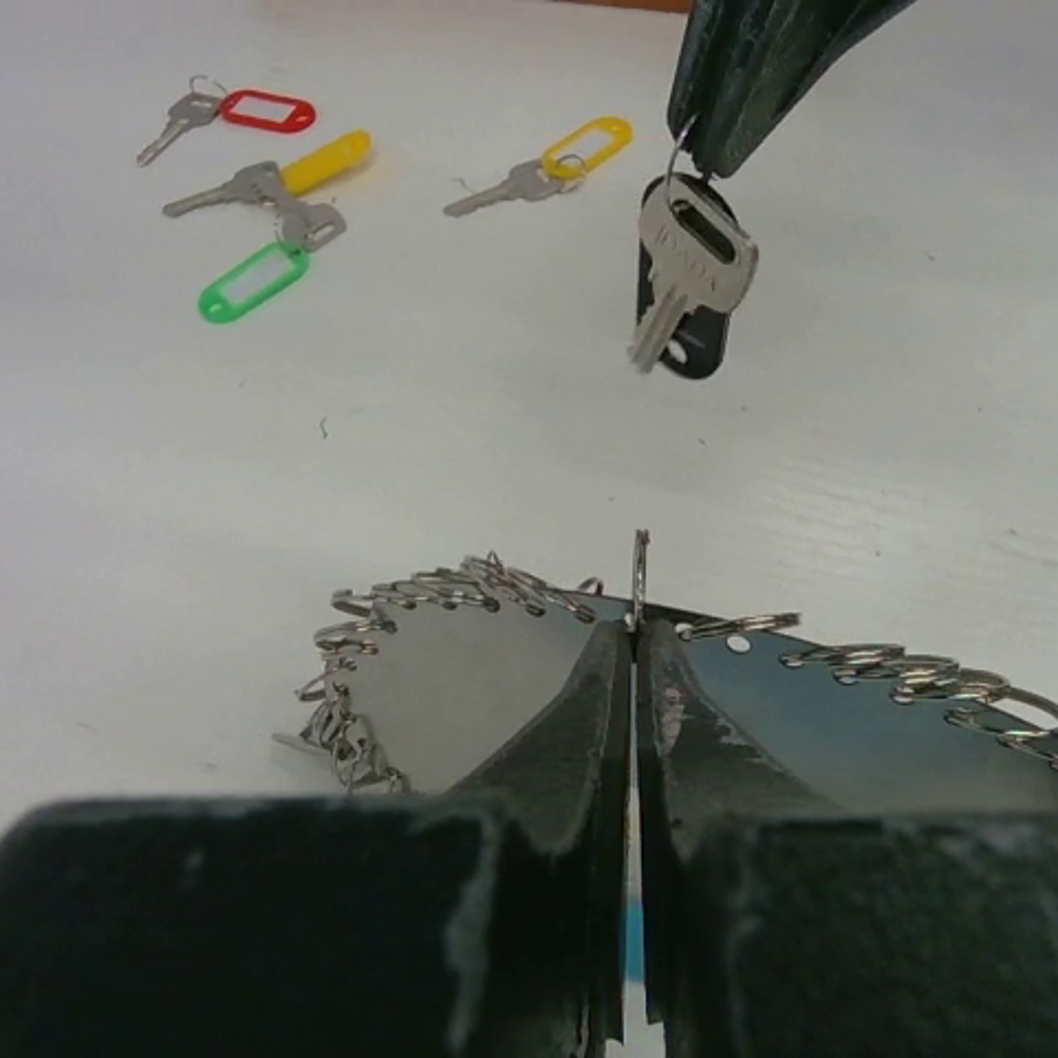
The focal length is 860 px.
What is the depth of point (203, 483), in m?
0.300
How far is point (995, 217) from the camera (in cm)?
35.3
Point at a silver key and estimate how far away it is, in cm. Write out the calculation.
Location: (691, 276)
Edge pixels: (650, 275), (749, 283)
Apparent span = √((749 - 650)² + (283 - 275)²) = 99 px
Real span ≈ 1.8 cm
Depth = focal length · real span / apparent span = 860 · 1.8 / 99 = 15.6 cm
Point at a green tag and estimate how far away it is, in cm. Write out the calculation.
Location: (278, 263)
Edge pixels: (202, 315), (301, 249)
Apparent span = √((301 - 202)² + (315 - 249)²) = 119 px
Real span ≈ 4.8 cm
Depth = focal length · real span / apparent span = 860 · 4.8 / 119 = 34.7 cm
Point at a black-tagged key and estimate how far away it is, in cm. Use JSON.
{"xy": [702, 336], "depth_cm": 16.8}
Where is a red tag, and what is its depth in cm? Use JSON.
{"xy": [250, 109], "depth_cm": 40.7}
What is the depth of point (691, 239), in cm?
15.0
